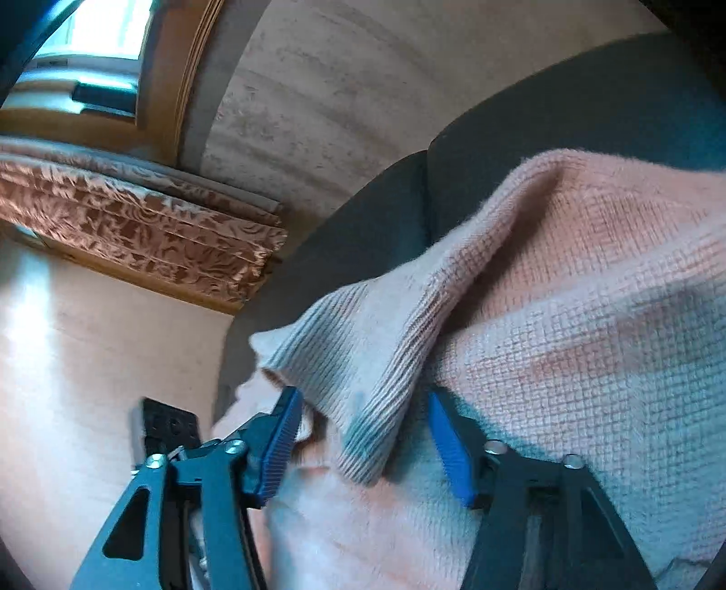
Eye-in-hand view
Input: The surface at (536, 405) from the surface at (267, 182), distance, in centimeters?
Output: Roughly 63.5 centimeters.
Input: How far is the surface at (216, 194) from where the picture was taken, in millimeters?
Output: Roughly 501 millimeters.
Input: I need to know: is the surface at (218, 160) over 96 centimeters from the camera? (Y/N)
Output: N.
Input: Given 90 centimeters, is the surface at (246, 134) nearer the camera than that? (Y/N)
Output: Y.
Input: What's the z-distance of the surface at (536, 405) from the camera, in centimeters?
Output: It's roughly 8.0 centimeters from the lens.
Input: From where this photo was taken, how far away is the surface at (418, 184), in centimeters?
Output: 21.5 centimeters.
